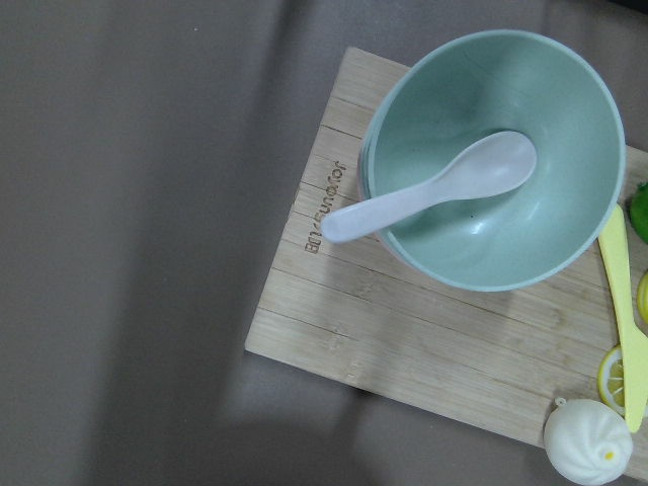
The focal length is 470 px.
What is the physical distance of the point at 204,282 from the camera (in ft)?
1.155

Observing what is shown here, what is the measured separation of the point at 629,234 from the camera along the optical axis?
352mm

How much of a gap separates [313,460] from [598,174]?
10.81 inches

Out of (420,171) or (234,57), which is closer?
(420,171)

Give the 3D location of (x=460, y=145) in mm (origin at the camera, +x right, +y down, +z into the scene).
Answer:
(84, -60, 292)

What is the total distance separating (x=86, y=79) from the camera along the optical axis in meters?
0.351

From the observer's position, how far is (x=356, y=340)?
1.136ft

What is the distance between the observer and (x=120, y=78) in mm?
352

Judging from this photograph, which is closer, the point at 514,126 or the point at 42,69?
the point at 514,126

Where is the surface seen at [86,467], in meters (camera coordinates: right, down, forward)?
(-0.178, 0.168, 0.347)

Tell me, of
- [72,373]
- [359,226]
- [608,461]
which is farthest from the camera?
[72,373]

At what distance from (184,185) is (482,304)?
9.45 inches

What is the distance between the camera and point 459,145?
292 millimetres

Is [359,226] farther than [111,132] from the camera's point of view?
No

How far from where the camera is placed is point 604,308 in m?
0.353

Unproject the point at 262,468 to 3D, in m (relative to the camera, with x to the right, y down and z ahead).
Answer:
(-0.047, 0.171, 0.352)

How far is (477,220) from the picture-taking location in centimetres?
29.7

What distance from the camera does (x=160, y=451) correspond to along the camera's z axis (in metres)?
0.349

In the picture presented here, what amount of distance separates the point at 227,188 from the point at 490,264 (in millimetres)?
195

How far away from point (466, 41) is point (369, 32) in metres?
0.143

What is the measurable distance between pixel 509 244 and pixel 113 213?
279 millimetres

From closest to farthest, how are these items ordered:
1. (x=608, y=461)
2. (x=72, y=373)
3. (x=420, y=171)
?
1. (x=420, y=171)
2. (x=608, y=461)
3. (x=72, y=373)

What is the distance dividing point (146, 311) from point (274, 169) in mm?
143
